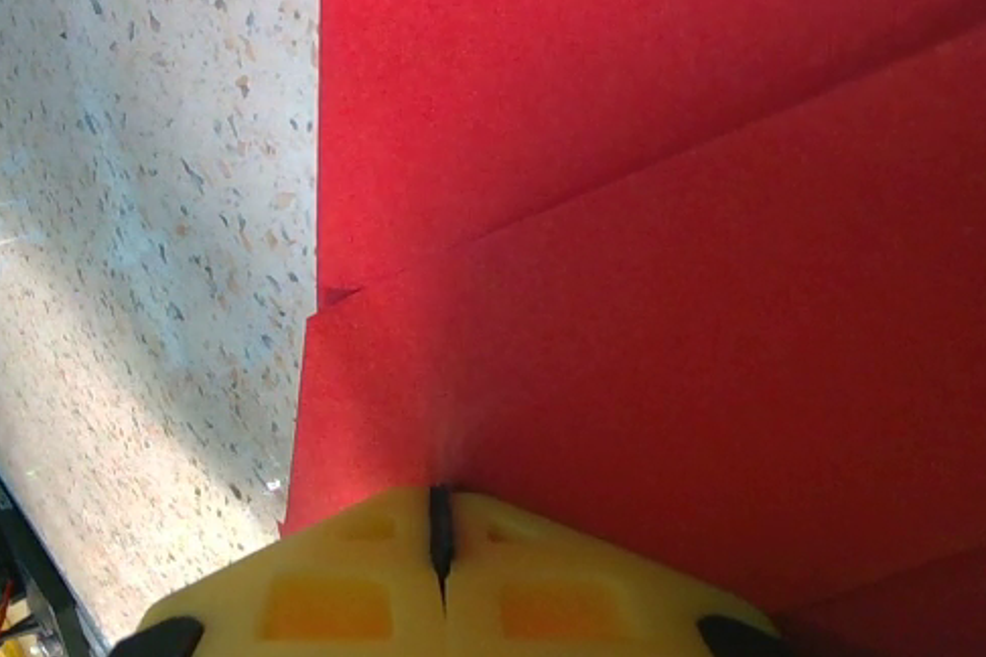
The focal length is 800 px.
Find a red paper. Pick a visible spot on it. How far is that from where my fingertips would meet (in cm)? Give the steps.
Where the fingertips would meet: pixel (450, 530), depth ≈ 9.3 cm
Red paper: pixel (782, 363), depth ≈ 5.7 cm
Ahead = object depth - fingertip depth = 5.7 - 9.3 = -3.6 cm
Right of the fingertips ≈ 2.3 cm
Down from the fingertips ≈ -2.5 cm
Straight-line distance = √(ahead² + right² + down²) = √((-3.6)² + 2.3² + (-2.5)²) = 4.9 cm
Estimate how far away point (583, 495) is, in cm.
7.5
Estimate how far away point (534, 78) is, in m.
0.06
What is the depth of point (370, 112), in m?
0.08
